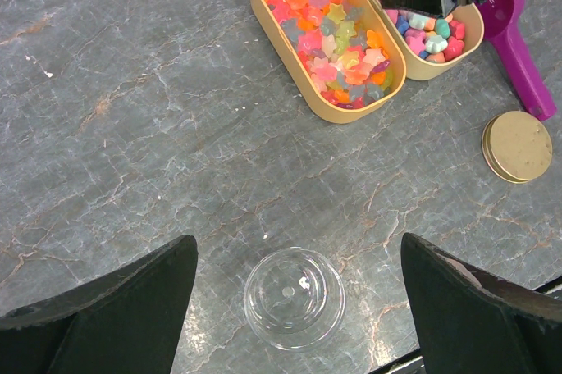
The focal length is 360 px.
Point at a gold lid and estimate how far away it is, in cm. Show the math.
Pixel: (517, 143)
Endpoints: (503, 114), (531, 179)
Size in the image = sqrt((531 - 503)**2 + (179 - 114)**2) = 71 px
True size ~ 8.0 cm
Depth = focal length * true size / size in the image = 360 * 8.0 / 71 = 40.6 cm
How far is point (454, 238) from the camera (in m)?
0.380
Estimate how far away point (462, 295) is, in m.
0.092
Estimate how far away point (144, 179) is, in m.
0.333
